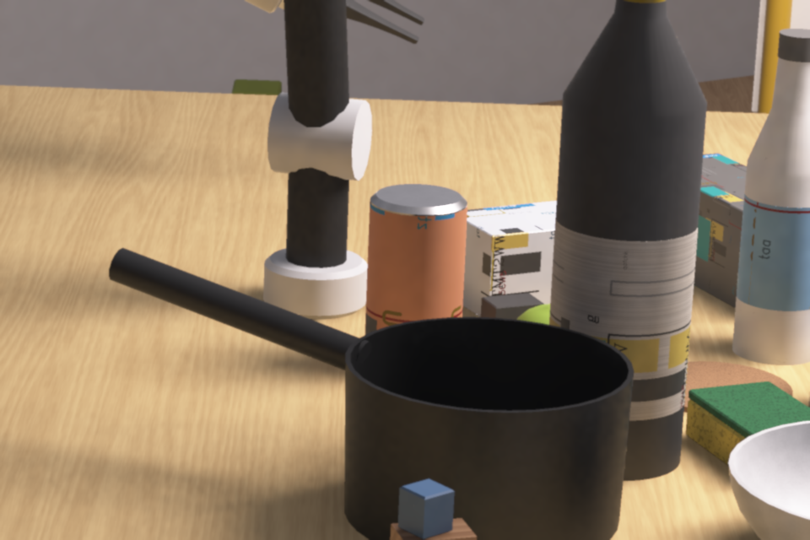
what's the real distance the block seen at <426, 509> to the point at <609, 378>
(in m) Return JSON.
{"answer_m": 0.27}
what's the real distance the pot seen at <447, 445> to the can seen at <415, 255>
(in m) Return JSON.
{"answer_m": 0.31}
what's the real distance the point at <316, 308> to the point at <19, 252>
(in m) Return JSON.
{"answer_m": 0.27}
